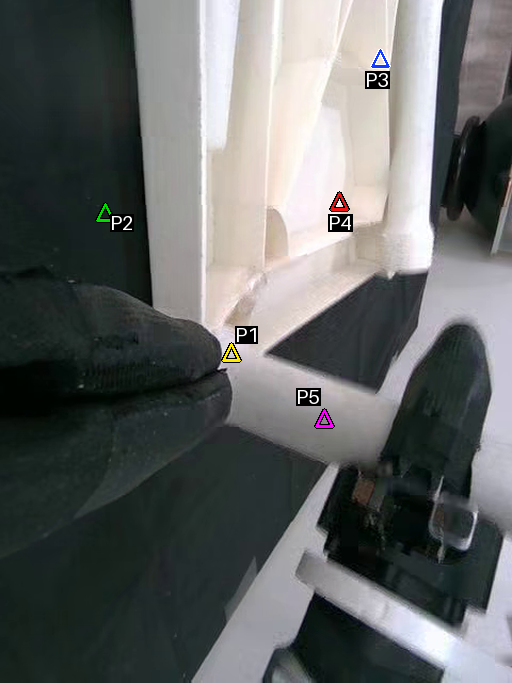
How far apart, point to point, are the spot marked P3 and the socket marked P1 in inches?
Around 10.0 inches.
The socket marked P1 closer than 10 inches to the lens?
Yes.
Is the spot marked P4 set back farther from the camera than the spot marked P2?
Yes.
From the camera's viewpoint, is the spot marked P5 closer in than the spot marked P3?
Yes.
